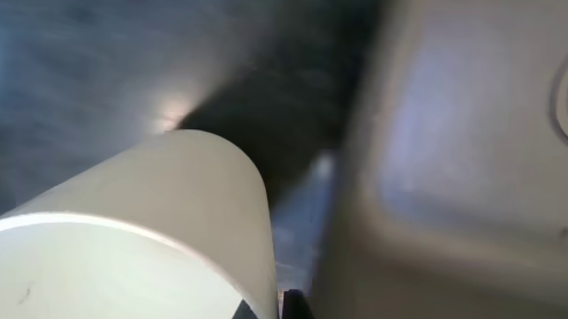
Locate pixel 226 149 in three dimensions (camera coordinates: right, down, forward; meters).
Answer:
(-0.022, -0.004, 0.143)

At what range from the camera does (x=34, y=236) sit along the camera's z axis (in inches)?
3.81

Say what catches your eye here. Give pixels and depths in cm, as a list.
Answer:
- cup (101, 271): 11.7 cm

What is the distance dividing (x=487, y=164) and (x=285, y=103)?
0.270 feet

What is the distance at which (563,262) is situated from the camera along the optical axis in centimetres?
15.9

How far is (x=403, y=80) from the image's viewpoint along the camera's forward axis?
5.60 inches

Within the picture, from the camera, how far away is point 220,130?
6.23 inches

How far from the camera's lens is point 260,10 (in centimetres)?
14.0

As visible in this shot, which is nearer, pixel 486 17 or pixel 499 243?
pixel 486 17

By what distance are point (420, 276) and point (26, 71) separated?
195 millimetres

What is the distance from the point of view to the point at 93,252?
0.384 ft

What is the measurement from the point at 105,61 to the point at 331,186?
10.7cm

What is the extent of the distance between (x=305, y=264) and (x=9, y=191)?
15.1 cm

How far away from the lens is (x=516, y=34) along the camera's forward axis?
0.132 m

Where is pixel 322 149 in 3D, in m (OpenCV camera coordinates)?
(0.015, -0.004, 0.156)

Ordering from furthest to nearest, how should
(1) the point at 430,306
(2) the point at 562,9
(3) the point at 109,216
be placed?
(1) the point at 430,306 → (2) the point at 562,9 → (3) the point at 109,216

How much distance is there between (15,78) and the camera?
0.533 ft

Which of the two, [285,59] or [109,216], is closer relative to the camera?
[109,216]
